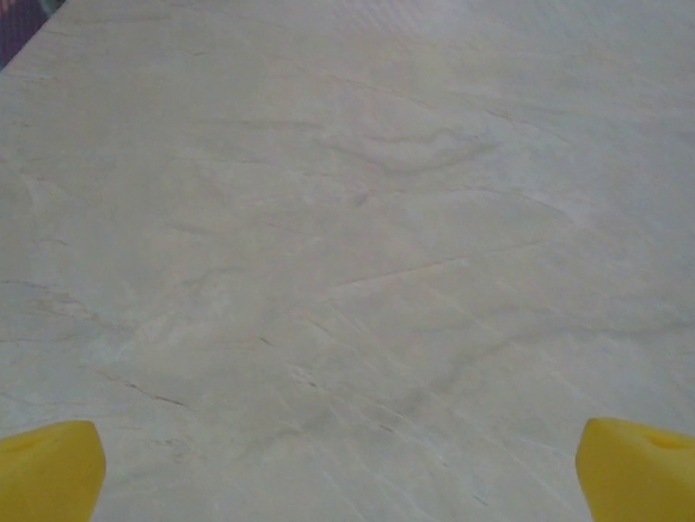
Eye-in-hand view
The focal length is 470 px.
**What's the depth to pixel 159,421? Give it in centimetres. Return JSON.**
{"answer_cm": 17.3}

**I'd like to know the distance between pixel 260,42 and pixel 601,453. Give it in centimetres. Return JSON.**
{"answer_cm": 32.7}

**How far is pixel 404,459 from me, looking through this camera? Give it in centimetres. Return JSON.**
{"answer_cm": 16.4}

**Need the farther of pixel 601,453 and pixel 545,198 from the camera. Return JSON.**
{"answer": "pixel 545,198"}

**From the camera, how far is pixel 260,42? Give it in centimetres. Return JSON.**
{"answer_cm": 33.1}

